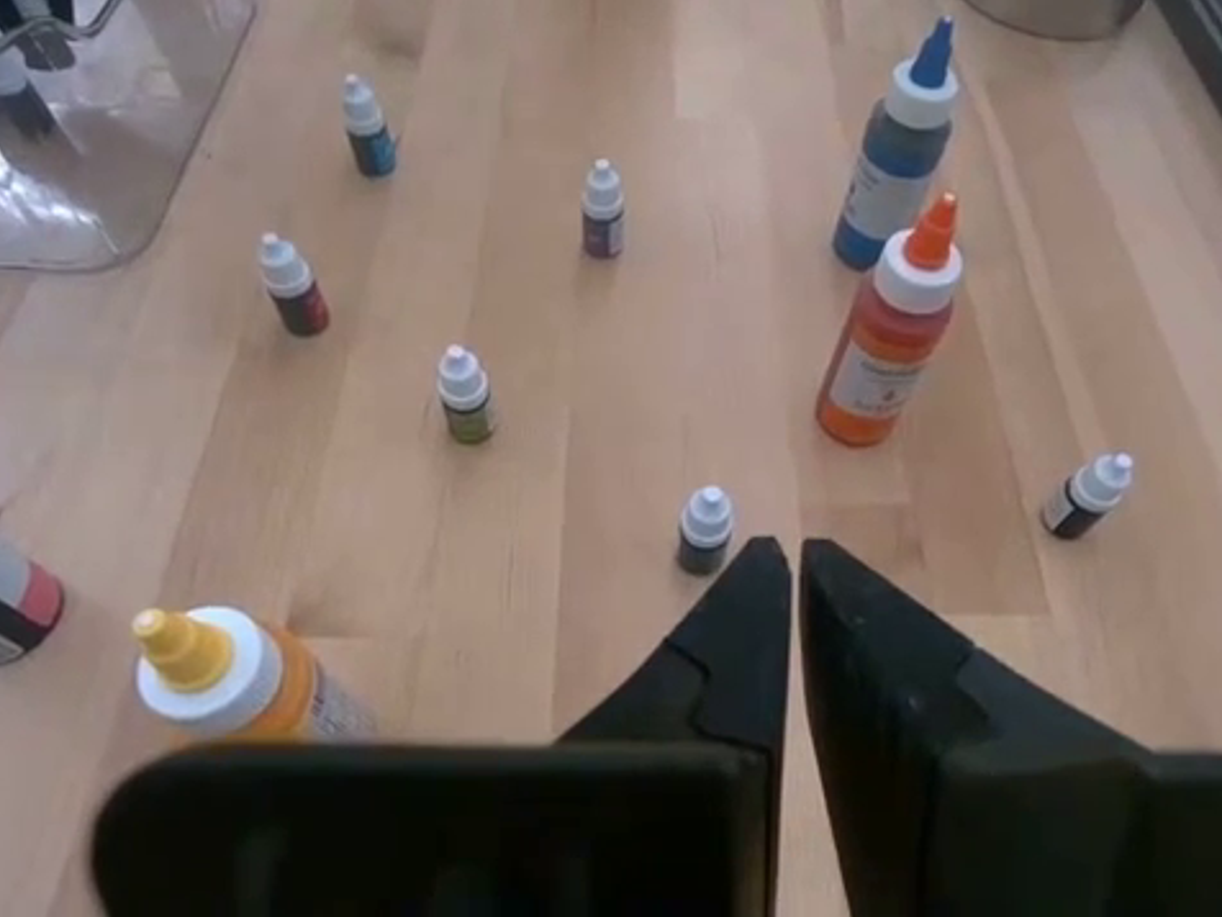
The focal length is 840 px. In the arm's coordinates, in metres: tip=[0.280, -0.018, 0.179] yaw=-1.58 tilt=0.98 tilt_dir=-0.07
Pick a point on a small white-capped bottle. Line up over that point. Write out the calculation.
Small white-capped bottle: at (460, 378)
Going straight down, the gripper lands at: (679, 860)
Gap right in the picture: about -0.087 m
Gap up in the picture: about 0.152 m
Picture right, in the arm's axes = (cos(yaw), sin(yaw)) = (cos(-1.58), sin(-1.58)) = (-0.009, -1.000)
Picture up, in the arm's axes = (-sin(yaw), cos(yaw)) = (1.000, -0.009)
Move = gap right * picture right + gap up * picture up = -0.087 * (-0.009, -1.000) + 0.152 * (1.000, -0.009) = (0.153, 0.086) m
New position = tip + move = (0.280, -0.018) + (0.153, 0.086) = (0.433, 0.068) m
Length of the move = sqrt(0.153^2 + 0.086^2) = 0.176 m
Already lined up (within 0.02 m)? 0.176 >= 0.02, so no
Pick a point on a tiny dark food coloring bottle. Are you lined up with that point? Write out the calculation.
Tiny dark food coloring bottle: at (1089, 494)
Going straight down, the gripper lands at: (679, 860)
Gap right in the picture: about 0.150 m
Gap up in the picture: about 0.123 m
Picture right, in the arm's axes = (cos(yaw), sin(yaw)) = (cos(-1.58), sin(-1.58)) = (-0.009, -1.000)
Picture up, in the arm's axes = (-sin(yaw), cos(yaw)) = (1.000, -0.009)
Move = gap right * picture right + gap up * picture up = 0.150 * (-0.009, -1.000) + 0.123 * (1.000, -0.009) = (0.122, -0.151) m
New position = tip + move = (0.280, -0.018) + (0.122, -0.151) = (0.402, -0.169) m
Length of the move = sqrt(0.122^2 + (-0.151)^2) = 0.194 m
Lined up (within 0.02 m)? 0.194 >= 0.02, so no
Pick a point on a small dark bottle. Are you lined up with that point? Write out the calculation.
Small dark bottle: at (288, 278)
Going straight down, the gripper lands at: (679, 860)
Gap right in the picture: about -0.165 m
Gap up in the picture: about 0.200 m
Picture right, in the arm's axes = (cos(yaw), sin(yaw)) = (cos(-1.58), sin(-1.58)) = (-0.009, -1.000)
Picture up, in the arm's axes = (-sin(yaw), cos(yaw)) = (1.000, -0.009)
Move = gap right * picture right + gap up * picture up = -0.165 * (-0.009, -1.000) + 0.200 * (1.000, -0.009) = (0.201, 0.163) m
New position = tip + move = (0.280, -0.018) + (0.201, 0.163) = (0.481, 0.145) m
Length of the move = sqrt(0.201^2 + 0.163^2) = 0.259 m
Lined up (within 0.02 m)? 0.259 >= 0.02, so no
